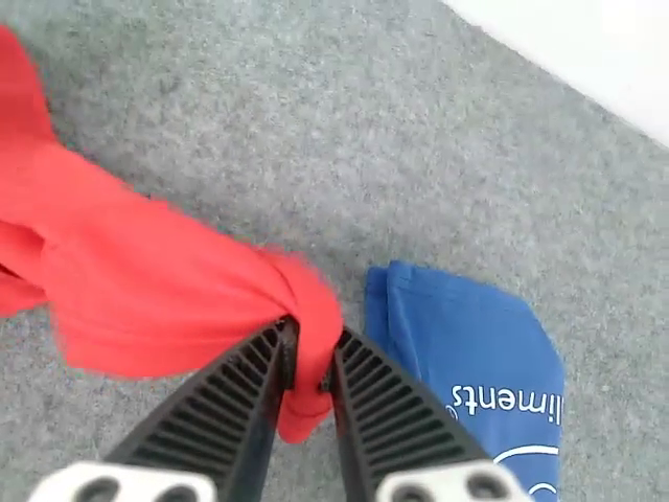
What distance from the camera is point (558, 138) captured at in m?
0.45

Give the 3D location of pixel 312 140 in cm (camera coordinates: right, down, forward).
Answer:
(-2.5, -8.3, 35.2)

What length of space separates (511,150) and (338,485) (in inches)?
12.24

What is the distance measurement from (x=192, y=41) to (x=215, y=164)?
0.09 metres

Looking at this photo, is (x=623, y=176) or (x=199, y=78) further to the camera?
(x=623, y=176)

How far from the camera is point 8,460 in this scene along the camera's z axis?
0.24 m

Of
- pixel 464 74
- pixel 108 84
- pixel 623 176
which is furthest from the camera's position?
pixel 623 176

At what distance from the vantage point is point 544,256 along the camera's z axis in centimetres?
41.2

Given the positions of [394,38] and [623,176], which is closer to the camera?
[394,38]

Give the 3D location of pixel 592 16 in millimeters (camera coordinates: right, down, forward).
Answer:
(216, -206, 413)

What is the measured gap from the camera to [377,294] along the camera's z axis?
1.079 feet

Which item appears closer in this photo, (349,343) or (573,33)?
(349,343)

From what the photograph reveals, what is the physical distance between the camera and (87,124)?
11.63 inches

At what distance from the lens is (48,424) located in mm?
254

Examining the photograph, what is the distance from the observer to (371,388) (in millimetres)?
103

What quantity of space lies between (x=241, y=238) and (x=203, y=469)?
24.5cm

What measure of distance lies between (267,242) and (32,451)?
0.573ft

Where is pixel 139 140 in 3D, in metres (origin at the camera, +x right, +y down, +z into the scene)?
(-0.132, -0.071, 0.305)

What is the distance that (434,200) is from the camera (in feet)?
1.25

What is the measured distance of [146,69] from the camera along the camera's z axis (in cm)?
31.7

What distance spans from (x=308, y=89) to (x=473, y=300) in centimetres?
20.0

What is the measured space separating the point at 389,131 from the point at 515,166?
12.7 cm

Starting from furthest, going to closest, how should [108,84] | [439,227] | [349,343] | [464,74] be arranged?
[464,74]
[439,227]
[108,84]
[349,343]
